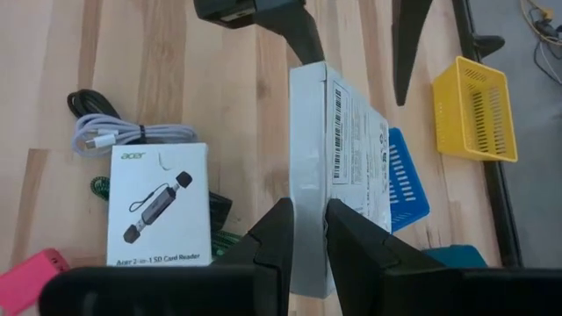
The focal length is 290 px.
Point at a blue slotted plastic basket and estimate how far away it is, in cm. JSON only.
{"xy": [408, 200], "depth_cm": 36.5}
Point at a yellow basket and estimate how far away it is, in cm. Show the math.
Position in the image: (471, 92)
Endpoints: (434, 113), (510, 107)
Size in pixels = √((510 - 434)² + (113 - 107)²) = 76 px
Physical size ≈ 11.9 cm
Depth = focal length × physical size / size in pixels = 290 × 11.9 / 76 = 45.4 cm
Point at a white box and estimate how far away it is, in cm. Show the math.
Position in the image: (159, 229)
Endpoints: (109, 204), (208, 204)
Size in pixels = 208 - 109 = 99 px
Physical size ≈ 8.4 cm
Depth = focal length × physical size / size in pixels = 290 × 8.4 / 99 = 24.6 cm
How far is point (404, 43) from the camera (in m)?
0.16
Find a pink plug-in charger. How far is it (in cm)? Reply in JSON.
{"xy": [24, 280], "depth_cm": 21.9}
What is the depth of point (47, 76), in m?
0.28
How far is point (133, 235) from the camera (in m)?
0.24
